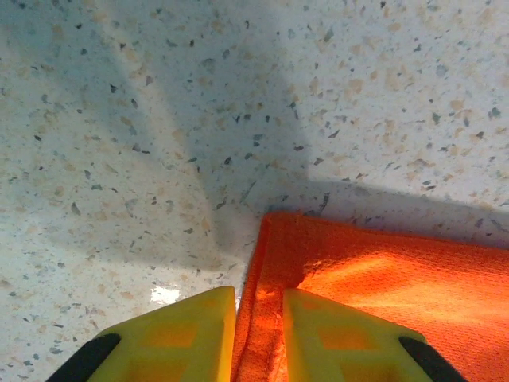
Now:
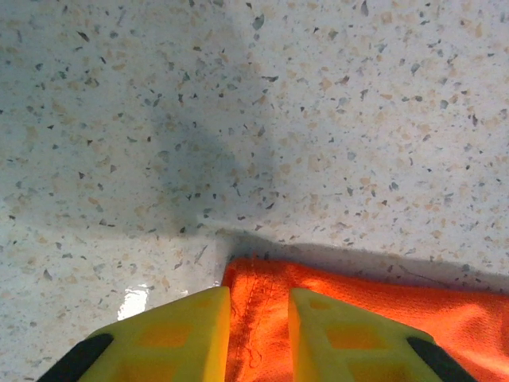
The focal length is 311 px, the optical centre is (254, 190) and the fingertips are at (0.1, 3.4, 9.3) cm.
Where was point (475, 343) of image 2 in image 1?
out of view
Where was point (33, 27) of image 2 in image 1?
out of view
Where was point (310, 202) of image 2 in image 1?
[384, 131]
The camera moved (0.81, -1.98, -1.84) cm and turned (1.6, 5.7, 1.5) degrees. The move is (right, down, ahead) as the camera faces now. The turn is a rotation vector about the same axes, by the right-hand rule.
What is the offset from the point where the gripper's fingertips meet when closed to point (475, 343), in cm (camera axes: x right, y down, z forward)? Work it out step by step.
Match in image 1: out of view, so can't triangulate
Depth by eye ≈ 12.8 cm
Right of the camera ≈ 9.3 cm
Down from the camera ≈ 6.4 cm
From the fingertips = (right, down, depth) − fingertips = (9.3, 6.4, 12.8) − (0.1, 3.4, 9.3) = (9.2, 3.0, 3.5) cm
If I closed now, would that point be between the fingertips? no
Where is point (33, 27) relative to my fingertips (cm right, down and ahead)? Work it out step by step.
Match in image 1: out of view, so can't triangulate
Depth by eye ≈ 8.7 cm
Right of the camera = (x − centre x) × depth ÷ focal length = (33 − 254) × 8.7 ÷ 311 = -6.2 cm
Down from the camera = (y − centre y) × depth ÷ focal length = (27 − 190) × 8.7 ÷ 311 = -4.6 cm
From the fingertips = (right, down, depth) − fingertips = (-6.2, -4.6, 8.7) − (0.1, 3.4, 9.3) = (-6.3, -8.0, -0.6) cm
If I closed now, would that point be between the fingertips? no
